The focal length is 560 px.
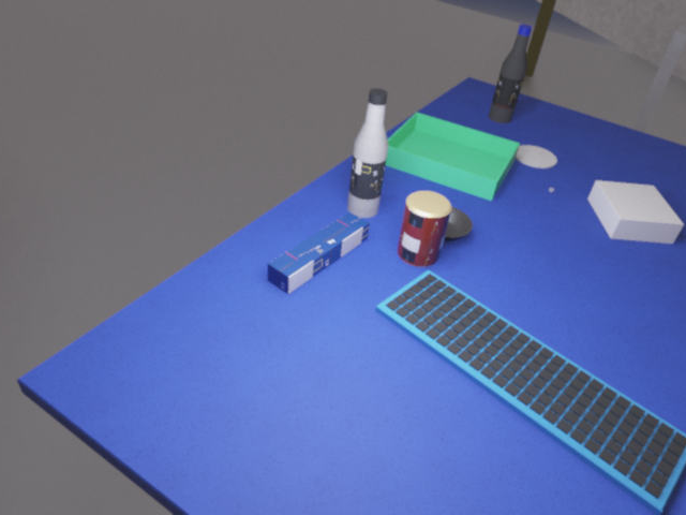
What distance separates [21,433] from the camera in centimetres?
156.0

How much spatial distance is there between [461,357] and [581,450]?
0.605 feet

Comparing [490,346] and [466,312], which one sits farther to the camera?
[466,312]

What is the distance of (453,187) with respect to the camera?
114.6cm

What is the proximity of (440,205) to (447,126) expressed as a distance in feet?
1.533

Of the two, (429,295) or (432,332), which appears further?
(429,295)

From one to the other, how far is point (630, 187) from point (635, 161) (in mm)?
241

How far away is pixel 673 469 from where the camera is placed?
2.164ft

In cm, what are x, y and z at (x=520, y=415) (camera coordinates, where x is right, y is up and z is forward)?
(23.0, -20.5, 71.8)

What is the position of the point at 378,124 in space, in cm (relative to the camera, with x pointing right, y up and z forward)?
(6.1, 22.2, 93.4)

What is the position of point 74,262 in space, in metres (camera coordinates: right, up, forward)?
(-1.007, -0.018, 2.116)

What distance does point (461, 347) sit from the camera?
0.786 m

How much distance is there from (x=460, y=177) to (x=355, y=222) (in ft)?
0.963

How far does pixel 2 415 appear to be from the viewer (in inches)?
62.93

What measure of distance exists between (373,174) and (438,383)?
0.396 meters

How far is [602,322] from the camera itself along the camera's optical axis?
2.864ft

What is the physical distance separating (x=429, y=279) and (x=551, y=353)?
0.214 metres

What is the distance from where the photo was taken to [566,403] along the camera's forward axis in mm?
721

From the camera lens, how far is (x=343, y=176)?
1.143 metres

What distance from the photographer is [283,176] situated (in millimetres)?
2721
